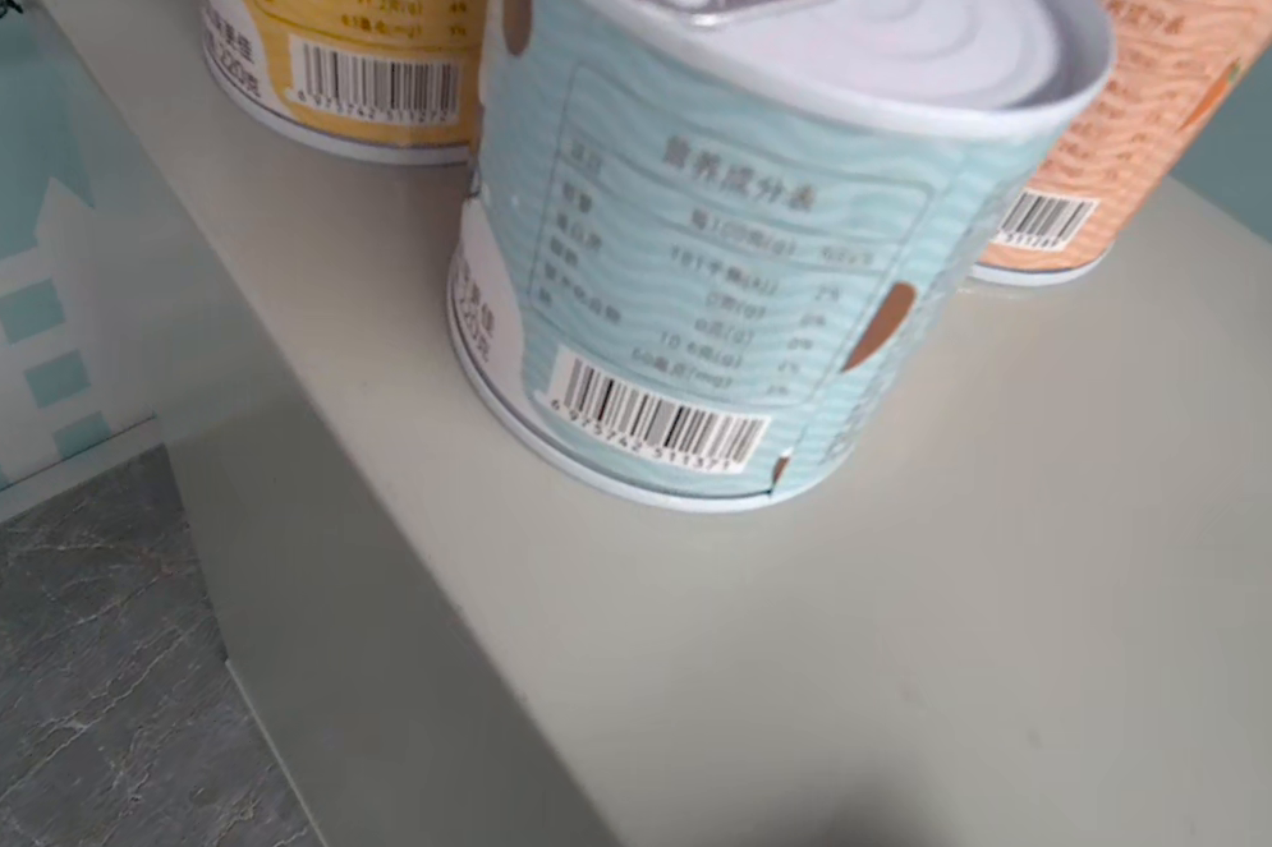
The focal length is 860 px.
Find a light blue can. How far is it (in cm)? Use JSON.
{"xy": [729, 150], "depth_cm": 8.9}
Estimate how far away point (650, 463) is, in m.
0.124
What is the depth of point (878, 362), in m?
0.114
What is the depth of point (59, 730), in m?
0.420
